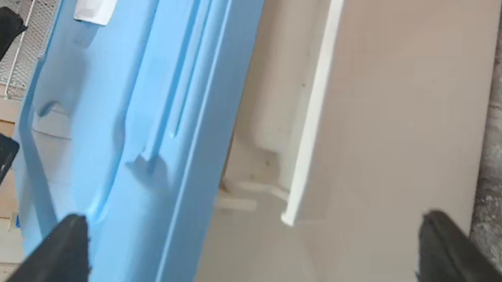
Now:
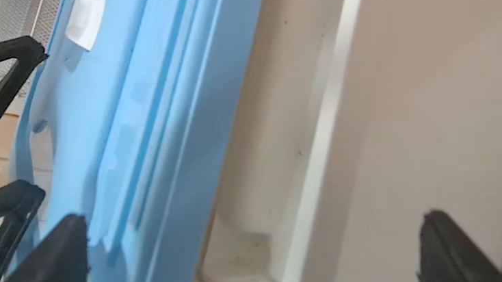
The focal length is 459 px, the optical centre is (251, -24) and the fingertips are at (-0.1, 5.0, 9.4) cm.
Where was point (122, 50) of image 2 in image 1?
[146, 12]
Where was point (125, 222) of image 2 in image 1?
[162, 137]
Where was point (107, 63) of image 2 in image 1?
[129, 27]
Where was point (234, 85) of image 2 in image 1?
[252, 24]
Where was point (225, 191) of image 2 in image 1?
[243, 114]
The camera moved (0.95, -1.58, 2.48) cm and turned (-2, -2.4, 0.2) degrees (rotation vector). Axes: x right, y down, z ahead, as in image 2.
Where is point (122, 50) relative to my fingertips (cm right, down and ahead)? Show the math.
Match in image 1: (146, 12)
Lens distortion: small
With the camera's turn undone = (146, 12) rotated by (2, 2.4, -0.2) degrees = (166, -4)
Disparity in y = -4 - 50 = -54 px
Pixels from centre = -4 - (-24) = 20 px
Depth = (focal length * move down - pixels from centre * move ahead) / disparity = (459 * (-1.58) - 20 * 2.48) / (-54) = (-725.22 - 49.6) / (-54) = -774.82 / (-54) = 14.3 cm
Right of the camera = (x - centre x) * depth / focal length = (122 - 251) * 14.3 / 459 = -4.0 cm
Down from the camera = (y - centre y) * depth / focal length = (50 - (-24)) * 14.3 / 459 = 2.3 cm
From the fingertips = (right, down, depth) - fingertips = (-4.0, 2.3, 14.3) - (-0.1, 5.0, 9.4) = (-3.9, -2.7, 4.9) cm
Between the fingers? no
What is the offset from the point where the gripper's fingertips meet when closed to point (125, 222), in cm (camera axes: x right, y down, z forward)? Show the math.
Match in image 1: (162, 137)
Lens distortion: small
With the camera's turn undone = (162, 137) rotated by (2, 2.4, -0.2) degrees = (183, 118)
Disparity in y = 118 - 222 = -104 px
Pixels from centre = 118 - (-24) = 142 px
Depth = (focal length * move down - pixels from centre * move ahead) / disparity = (459 * (-1.58) - 142 * 2.48) / (-104) = (-725.22 - 352.16) / (-104) = -1077.38 / (-104) = 10.4 cm
Right of the camera ≈ -2.9 cm
Down from the camera ≈ 5.2 cm
From the fingertips = (right, down, depth) - fingertips = (-2.9, 5.2, 10.4) - (-0.1, 5.0, 9.4) = (-2.8, 0.2, 1.0) cm
Between the fingers? maybe
